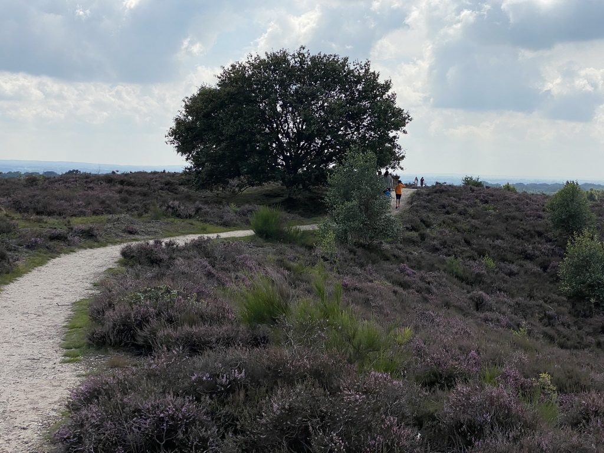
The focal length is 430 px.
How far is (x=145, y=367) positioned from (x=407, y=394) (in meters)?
2.79

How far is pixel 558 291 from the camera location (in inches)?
775

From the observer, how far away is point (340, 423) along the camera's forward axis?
3561 mm

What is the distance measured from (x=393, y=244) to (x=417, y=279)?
17.2ft

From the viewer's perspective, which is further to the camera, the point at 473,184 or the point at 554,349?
the point at 473,184

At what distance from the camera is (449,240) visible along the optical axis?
24.6m

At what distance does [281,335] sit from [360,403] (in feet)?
7.28

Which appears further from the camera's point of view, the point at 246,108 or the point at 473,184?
the point at 473,184

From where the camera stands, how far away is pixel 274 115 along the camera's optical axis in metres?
29.1

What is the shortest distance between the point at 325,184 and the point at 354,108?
5.63 metres

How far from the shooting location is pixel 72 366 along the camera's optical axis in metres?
5.87

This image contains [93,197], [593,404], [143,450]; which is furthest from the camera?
[93,197]

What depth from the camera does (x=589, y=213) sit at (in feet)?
83.4

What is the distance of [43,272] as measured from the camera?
11.8 meters

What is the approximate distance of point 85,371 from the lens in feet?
18.7

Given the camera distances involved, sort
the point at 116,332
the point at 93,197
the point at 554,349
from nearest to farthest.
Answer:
the point at 116,332 < the point at 554,349 < the point at 93,197

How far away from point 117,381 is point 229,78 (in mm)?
28701

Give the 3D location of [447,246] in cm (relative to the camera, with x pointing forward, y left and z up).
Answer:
(2383, -802, -112)

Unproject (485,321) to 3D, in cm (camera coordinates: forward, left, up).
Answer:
(1447, -613, -318)

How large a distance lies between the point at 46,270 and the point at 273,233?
29.4 feet

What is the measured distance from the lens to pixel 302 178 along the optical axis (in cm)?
2914

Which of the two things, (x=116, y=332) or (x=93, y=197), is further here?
(x=93, y=197)

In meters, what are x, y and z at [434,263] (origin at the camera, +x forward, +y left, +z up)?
(20.61, -6.29, -1.78)
